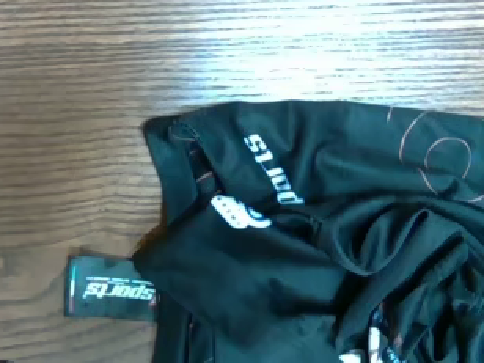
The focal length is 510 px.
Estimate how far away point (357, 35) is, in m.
0.24
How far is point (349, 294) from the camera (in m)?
0.25
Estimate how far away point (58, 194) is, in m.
0.23
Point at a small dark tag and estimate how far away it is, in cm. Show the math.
Location: (112, 294)
Endpoints: (67, 285), (154, 290)
Apparent span = √((154 − 67)² + (290 − 285)²) = 87 px
Real span ≈ 4.0 cm
Distance = focal length × real span / apparent span = 510 × 4.0 / 87 = 23.4 cm
